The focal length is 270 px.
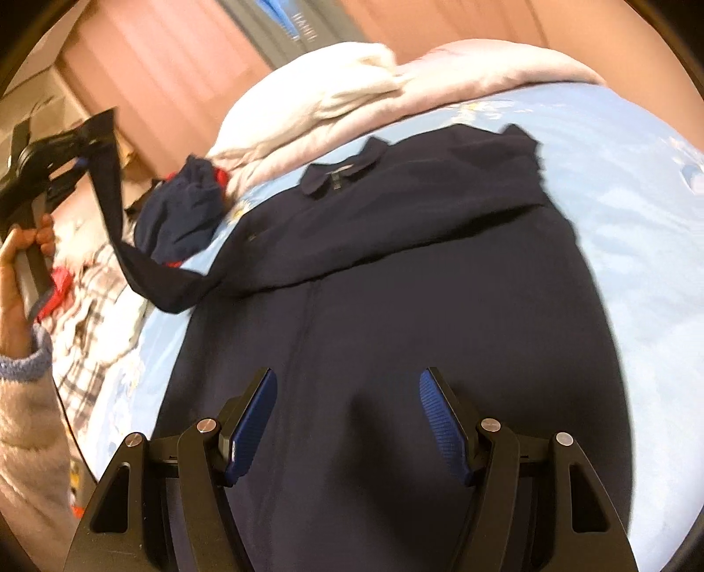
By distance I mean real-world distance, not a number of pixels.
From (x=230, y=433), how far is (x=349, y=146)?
1.838 ft

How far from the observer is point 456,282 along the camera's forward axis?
0.192 meters

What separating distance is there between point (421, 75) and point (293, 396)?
661 millimetres

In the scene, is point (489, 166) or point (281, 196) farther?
point (281, 196)

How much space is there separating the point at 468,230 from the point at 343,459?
0.200 metres

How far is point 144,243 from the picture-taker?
56.1 centimetres

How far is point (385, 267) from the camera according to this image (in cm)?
24.2

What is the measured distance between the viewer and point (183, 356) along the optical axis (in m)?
0.339

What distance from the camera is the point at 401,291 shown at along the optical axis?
0.215m

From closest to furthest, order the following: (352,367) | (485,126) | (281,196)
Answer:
(352,367), (485,126), (281,196)

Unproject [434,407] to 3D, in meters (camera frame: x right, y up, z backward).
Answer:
(0.032, -0.040, -0.096)

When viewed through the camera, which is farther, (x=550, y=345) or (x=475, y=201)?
(x=475, y=201)

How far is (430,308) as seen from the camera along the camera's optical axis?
19.2 centimetres

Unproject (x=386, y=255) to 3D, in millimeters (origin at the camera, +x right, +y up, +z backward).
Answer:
(33, 43, -249)

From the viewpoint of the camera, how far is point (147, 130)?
87.9 cm

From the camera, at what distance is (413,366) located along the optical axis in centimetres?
17.3

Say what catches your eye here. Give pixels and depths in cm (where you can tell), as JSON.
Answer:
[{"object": "blue floral bedsheet", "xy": [625, 185]}, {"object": "large navy jacket", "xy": [396, 273], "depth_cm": 22.9}, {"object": "sleeve", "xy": [132, 260]}, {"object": "white pillow", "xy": [352, 88], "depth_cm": 42.8}, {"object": "pink duvet", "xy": [484, 66]}]

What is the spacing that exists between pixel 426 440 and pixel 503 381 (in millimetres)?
56
